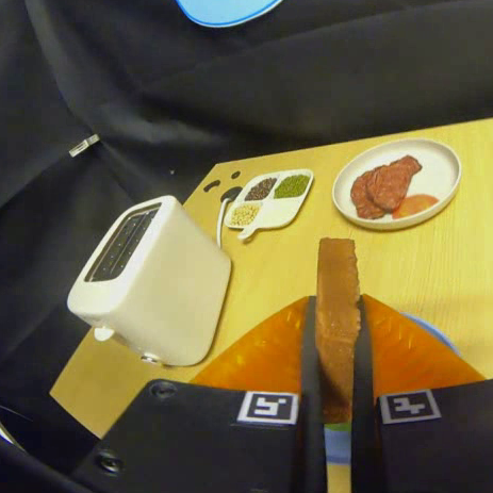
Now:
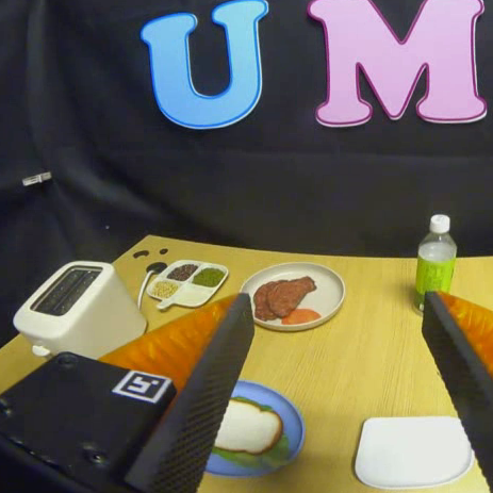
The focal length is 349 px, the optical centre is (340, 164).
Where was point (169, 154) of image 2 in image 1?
[216, 64]
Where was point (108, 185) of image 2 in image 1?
[159, 125]
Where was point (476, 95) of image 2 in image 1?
out of view
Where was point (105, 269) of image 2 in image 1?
[165, 204]
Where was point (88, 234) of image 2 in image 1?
[154, 185]
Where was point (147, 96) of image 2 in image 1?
[172, 12]
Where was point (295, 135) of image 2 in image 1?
[351, 0]
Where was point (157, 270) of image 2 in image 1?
[232, 197]
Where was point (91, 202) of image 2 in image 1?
[147, 150]
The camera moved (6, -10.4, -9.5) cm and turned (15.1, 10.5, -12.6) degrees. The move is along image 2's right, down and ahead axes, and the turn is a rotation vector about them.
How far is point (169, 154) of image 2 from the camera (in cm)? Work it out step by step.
Same point in image 1: (216, 64)
Lens distortion: too large to triangulate
Depth ≈ 81.0 cm
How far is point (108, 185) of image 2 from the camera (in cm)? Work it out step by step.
Same point in image 1: (159, 125)
Lens distortion: too large to triangulate
Depth ≈ 90.2 cm
